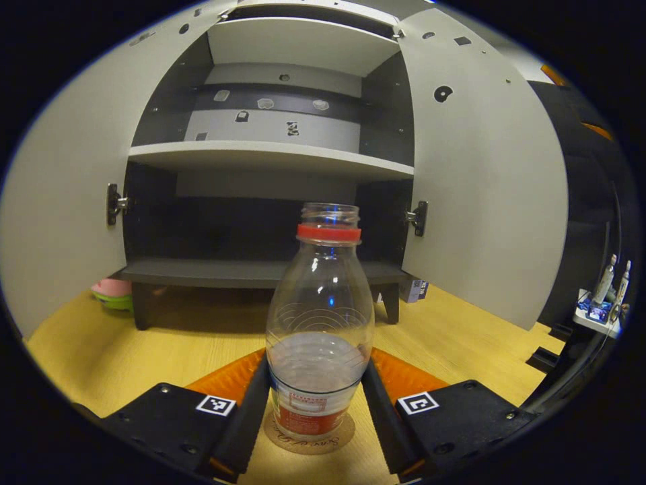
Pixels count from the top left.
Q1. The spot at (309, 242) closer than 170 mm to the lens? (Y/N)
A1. Y.

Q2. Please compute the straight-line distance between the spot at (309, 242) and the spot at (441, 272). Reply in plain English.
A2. Straight-line distance, the spot at (309, 242) to the spot at (441, 272): 250 mm.

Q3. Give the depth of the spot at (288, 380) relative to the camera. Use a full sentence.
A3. The camera sees the spot at (288, 380) at a depth of 98 mm.

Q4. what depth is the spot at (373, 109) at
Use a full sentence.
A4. Measured from the camera, the spot at (373, 109) is 478 mm away.

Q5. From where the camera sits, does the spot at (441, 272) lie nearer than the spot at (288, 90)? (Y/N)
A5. Y.

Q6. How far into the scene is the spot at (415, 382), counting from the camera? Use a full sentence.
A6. Seen from the camera, the spot at (415, 382) lies at a depth of 85 mm.

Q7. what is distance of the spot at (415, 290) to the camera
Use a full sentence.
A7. In this image, the depth of the spot at (415, 290) is roughly 441 mm.

